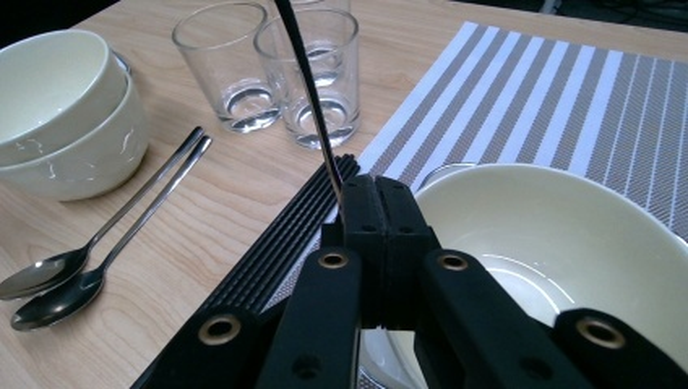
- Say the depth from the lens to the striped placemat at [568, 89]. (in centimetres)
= 30.0
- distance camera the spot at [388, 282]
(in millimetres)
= 83
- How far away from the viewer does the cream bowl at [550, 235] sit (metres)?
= 0.177
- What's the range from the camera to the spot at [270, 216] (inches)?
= 10.0
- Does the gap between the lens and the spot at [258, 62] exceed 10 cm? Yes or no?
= Yes
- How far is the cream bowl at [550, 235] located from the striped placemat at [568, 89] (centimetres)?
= 18.8
